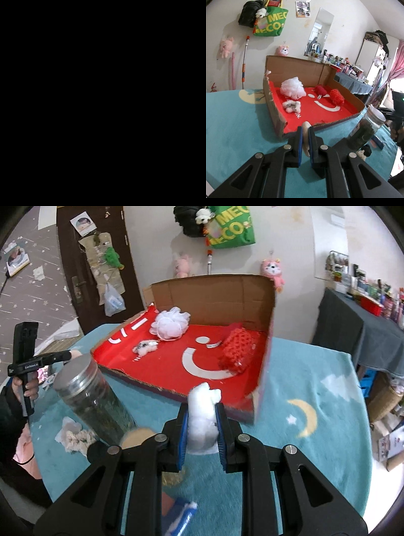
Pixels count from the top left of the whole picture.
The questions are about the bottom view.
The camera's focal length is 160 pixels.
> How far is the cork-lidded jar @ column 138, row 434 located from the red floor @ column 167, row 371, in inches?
7.2
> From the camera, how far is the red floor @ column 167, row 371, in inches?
11.4
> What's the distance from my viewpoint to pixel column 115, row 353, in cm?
34.7
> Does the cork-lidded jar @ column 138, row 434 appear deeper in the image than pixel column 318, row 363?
Nope.
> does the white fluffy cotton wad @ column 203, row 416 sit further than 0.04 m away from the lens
Yep.
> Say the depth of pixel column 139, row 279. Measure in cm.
148.6
